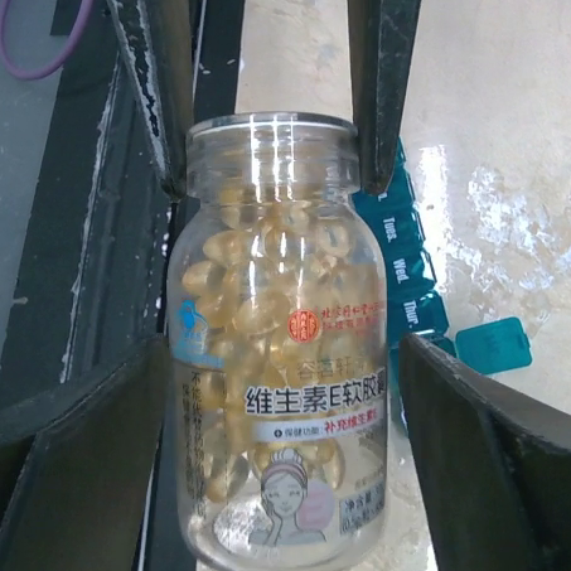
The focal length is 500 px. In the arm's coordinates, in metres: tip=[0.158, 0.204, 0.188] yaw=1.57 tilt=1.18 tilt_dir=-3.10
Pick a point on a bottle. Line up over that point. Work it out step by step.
Bottle: pixel (279, 282)
Spot straight below the gripper: (282, 344)
Error right in the picture ≈ 0.007 m
Error up in the picture ≈ 0.001 m
Picture right, in the arm's axes = (cos(yaw), sin(yaw)) = (cos(1.57), sin(1.57)) = (0.001, 1.000)
Picture up, in the arm's axes = (-sin(yaw), cos(yaw)) = (-1.000, 0.001)
Move = error right · picture right + error up · picture up = 0.007 · (0.001, 1.000) + 0.001 · (-1.000, 0.001) = (-0.001, 0.007) m
Target = tip + move = (0.158, 0.204) + (-0.001, 0.007) = (0.157, 0.211) m
Length of the move = √((-0.001)² + 0.007²) = 0.007 m
Already lined up (within 0.02 m)? 0.007 < 0.02, so yes
